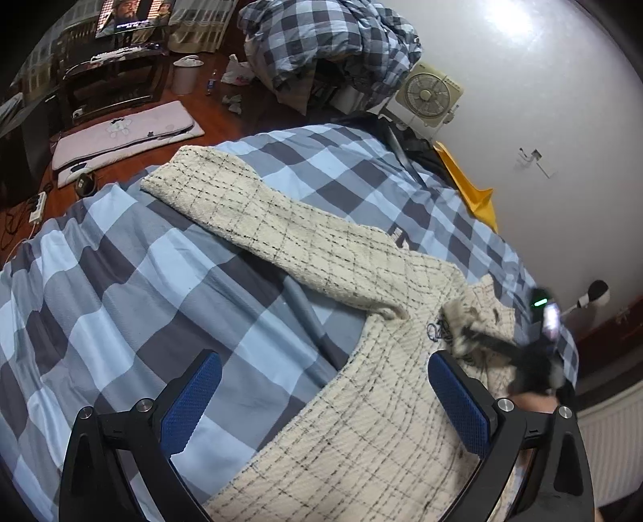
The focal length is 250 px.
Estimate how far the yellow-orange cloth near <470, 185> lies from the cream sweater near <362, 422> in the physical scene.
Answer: 79.8cm.
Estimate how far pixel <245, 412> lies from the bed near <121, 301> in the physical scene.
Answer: 18.1cm.
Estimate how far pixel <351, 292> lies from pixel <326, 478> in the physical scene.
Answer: 22.8cm.
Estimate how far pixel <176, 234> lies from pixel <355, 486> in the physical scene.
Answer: 36.4cm.
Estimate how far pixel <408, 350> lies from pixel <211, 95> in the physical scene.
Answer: 208.3cm.
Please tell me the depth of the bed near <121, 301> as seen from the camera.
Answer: 20.1cm.
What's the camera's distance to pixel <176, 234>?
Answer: 25.9cm.
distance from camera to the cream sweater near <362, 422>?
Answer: 24.6cm.
